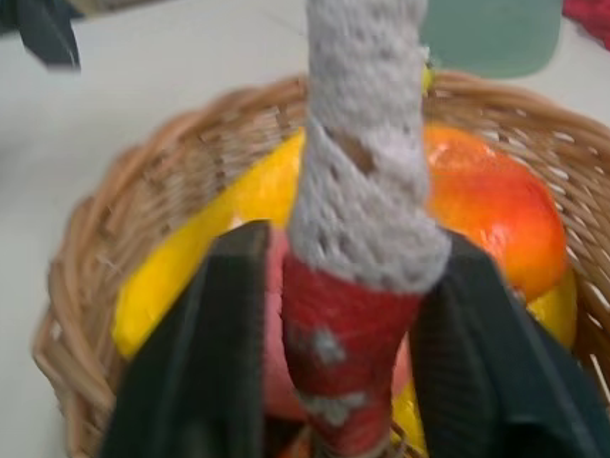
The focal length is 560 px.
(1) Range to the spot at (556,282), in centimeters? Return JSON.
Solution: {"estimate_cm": 19}
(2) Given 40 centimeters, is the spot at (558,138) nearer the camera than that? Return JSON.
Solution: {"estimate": true}
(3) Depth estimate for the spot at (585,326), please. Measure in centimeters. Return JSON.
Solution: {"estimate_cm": 21}
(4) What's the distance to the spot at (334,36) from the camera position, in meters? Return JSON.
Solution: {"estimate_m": 0.06}
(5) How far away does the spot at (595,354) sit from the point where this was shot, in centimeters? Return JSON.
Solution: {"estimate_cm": 20}
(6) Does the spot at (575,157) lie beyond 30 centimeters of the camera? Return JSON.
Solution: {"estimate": false}
